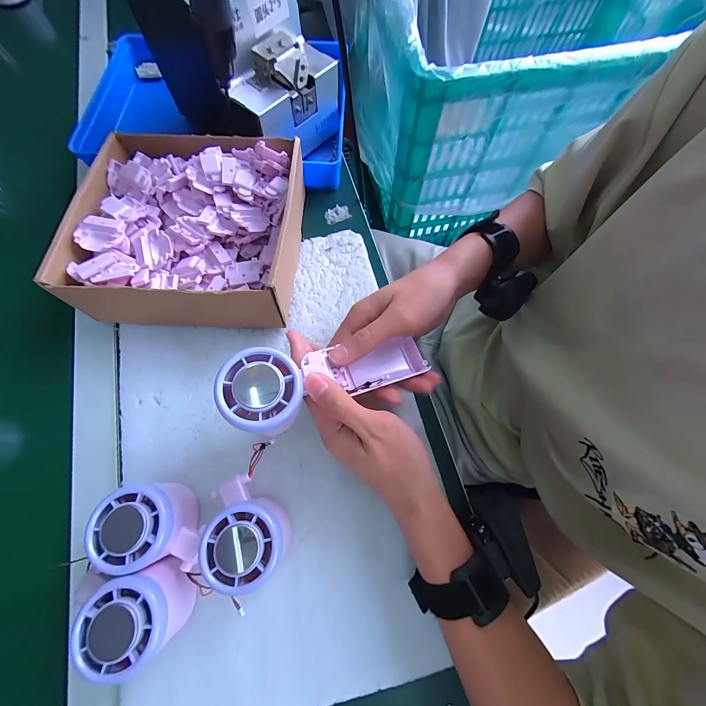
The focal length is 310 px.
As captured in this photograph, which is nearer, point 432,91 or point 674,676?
point 674,676

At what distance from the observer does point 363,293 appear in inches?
13.42

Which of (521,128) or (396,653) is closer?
(396,653)

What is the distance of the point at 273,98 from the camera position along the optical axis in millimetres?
326

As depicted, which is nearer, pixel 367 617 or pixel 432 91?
pixel 367 617

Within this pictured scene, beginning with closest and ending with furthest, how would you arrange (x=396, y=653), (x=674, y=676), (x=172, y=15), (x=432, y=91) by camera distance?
(x=674, y=676), (x=396, y=653), (x=172, y=15), (x=432, y=91)

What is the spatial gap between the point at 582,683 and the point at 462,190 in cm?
62.4

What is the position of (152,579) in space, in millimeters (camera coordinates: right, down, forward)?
(-137, 154, 214)

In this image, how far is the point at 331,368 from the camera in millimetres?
244

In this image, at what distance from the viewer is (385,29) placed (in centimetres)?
42.3

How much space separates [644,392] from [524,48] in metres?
1.021

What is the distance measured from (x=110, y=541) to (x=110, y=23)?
79.5 cm

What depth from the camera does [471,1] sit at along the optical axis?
67.6cm

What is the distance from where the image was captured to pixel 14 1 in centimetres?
56.1

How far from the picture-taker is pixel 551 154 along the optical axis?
1.774ft

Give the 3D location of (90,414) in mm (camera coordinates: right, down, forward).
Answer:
(-266, 62, 318)

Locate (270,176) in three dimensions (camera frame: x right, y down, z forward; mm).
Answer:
(-88, -189, 336)

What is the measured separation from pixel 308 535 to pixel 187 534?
9.2cm

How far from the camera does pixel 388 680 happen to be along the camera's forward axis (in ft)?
0.761

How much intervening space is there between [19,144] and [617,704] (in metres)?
1.301

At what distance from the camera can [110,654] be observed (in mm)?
193

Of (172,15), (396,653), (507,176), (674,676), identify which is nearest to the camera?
(674,676)

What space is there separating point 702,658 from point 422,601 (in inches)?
6.20
